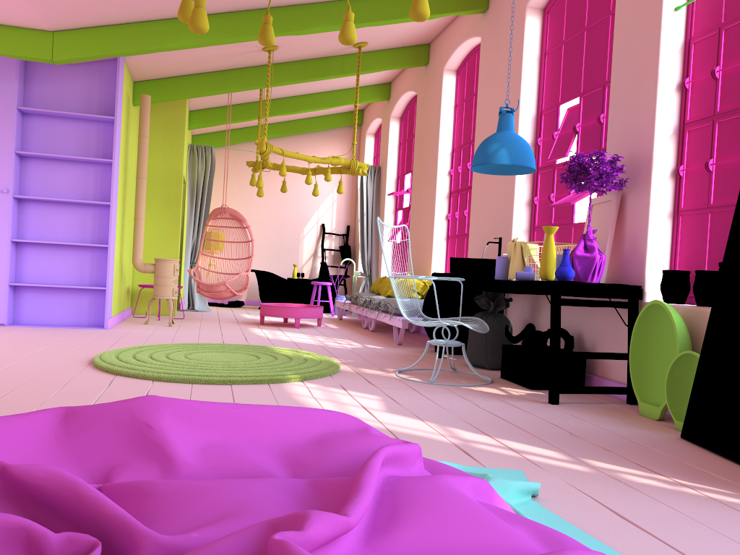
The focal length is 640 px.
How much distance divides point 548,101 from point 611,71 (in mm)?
1357

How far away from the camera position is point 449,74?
28.3ft

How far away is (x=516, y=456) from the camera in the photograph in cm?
292

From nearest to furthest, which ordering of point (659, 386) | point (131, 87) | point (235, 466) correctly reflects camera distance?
point (235, 466)
point (659, 386)
point (131, 87)

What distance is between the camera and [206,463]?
1315 mm

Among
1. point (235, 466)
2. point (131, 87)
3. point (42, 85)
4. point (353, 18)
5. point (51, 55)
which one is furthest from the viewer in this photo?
point (131, 87)

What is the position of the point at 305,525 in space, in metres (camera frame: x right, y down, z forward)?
(-0.08, 0.29, 0.77)

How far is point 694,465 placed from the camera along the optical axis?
2.94 meters

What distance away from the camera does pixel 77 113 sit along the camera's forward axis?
696 centimetres

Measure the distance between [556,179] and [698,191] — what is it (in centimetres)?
185

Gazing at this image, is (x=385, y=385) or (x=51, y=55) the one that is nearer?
(x=385, y=385)

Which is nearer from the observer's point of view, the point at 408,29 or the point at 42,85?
the point at 42,85

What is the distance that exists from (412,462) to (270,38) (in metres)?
2.96

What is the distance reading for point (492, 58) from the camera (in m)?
7.06

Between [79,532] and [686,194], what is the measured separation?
4.42 m

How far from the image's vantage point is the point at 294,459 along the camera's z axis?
142 cm

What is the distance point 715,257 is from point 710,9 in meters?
1.66

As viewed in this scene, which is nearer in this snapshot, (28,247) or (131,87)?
(28,247)

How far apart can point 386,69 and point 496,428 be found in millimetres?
6838

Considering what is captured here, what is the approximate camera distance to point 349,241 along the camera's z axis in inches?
524

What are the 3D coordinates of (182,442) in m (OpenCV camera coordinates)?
(-0.39, 0.33, 1.33)

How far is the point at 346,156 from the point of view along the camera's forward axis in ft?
43.4

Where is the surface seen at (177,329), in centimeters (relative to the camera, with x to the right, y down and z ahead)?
(-229, 53, 760)
